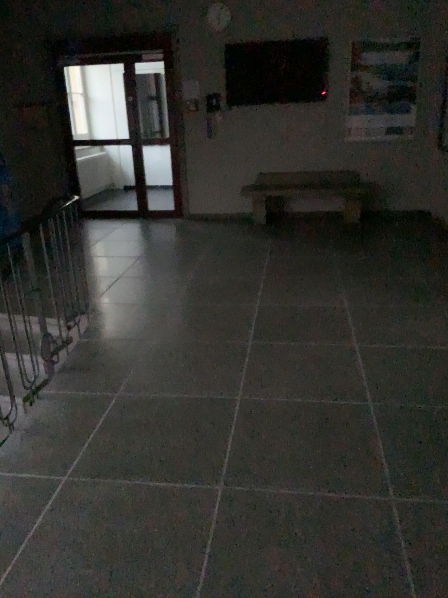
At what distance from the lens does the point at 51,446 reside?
2.38 metres

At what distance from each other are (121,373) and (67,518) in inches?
44.5

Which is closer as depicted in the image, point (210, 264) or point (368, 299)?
point (368, 299)

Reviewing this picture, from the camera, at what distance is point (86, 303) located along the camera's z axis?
4.09m

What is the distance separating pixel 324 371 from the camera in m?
2.90

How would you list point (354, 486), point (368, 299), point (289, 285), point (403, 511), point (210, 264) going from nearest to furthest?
point (403, 511) → point (354, 486) → point (368, 299) → point (289, 285) → point (210, 264)

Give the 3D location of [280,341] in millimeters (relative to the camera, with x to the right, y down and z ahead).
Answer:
(378, 322, 3312)

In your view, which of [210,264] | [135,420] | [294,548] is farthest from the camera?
[210,264]

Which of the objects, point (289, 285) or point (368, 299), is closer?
point (368, 299)

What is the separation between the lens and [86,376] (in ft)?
9.82

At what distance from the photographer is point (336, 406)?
2.57 m

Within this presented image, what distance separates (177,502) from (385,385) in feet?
4.39

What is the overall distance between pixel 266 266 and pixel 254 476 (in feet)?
9.53

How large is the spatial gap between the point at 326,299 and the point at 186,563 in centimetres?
258

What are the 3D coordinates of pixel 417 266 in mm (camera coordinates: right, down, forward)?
(1786, -240, 4586)

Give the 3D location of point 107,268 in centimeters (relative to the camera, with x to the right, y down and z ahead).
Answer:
(-115, -24, 497)

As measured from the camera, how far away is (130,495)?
205cm

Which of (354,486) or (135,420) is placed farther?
(135,420)

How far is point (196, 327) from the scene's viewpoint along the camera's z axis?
141 inches

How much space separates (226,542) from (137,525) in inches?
13.8

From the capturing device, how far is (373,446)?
2.28 metres

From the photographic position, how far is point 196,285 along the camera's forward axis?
174 inches

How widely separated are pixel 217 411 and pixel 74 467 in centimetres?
74
